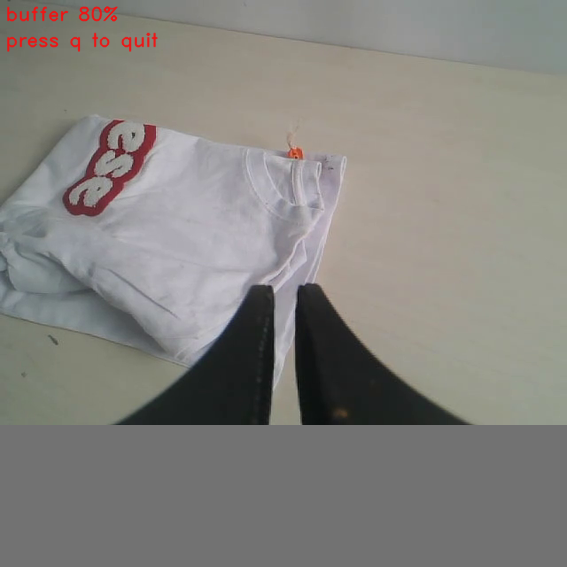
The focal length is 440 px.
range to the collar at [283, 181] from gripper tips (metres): 0.322
